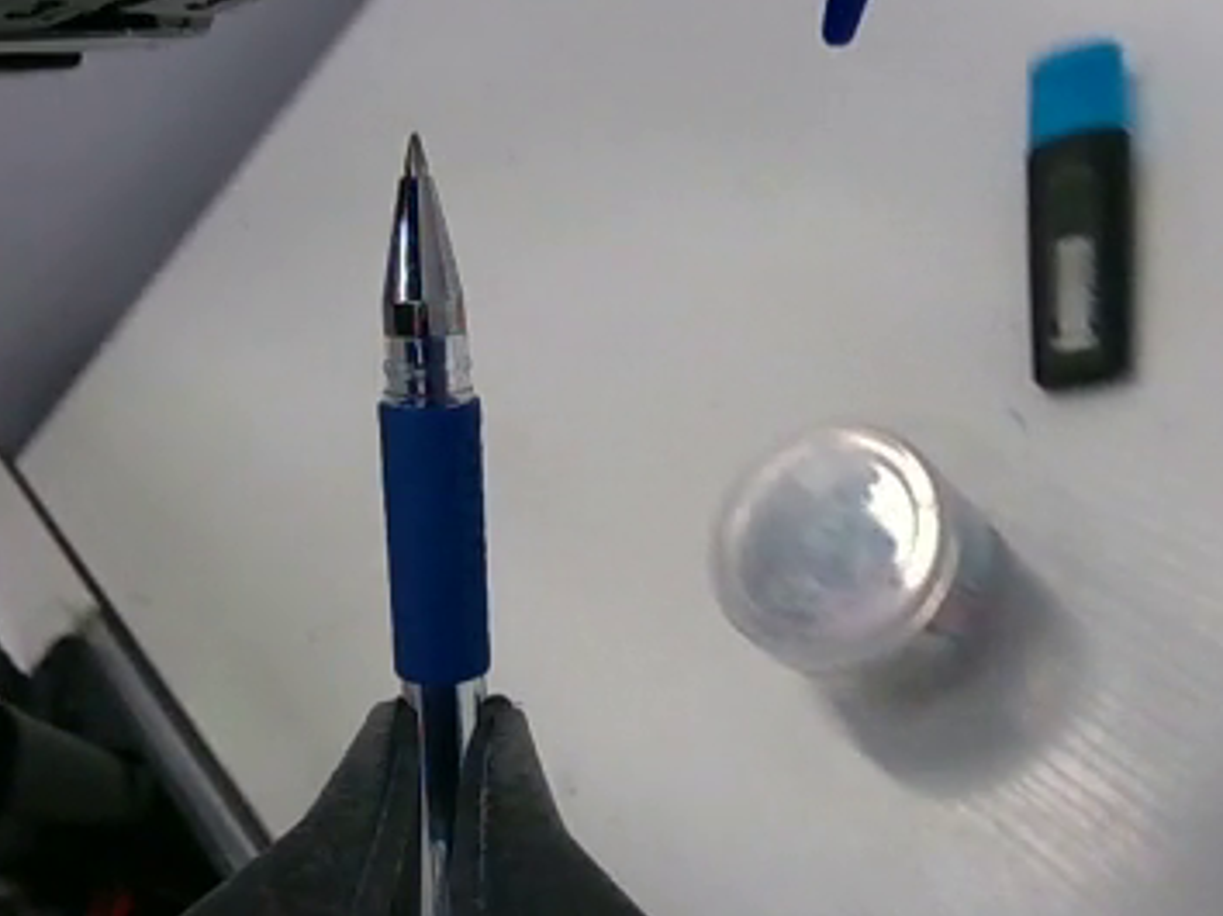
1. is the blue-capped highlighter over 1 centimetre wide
Yes.
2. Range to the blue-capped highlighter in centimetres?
36.8 centimetres.
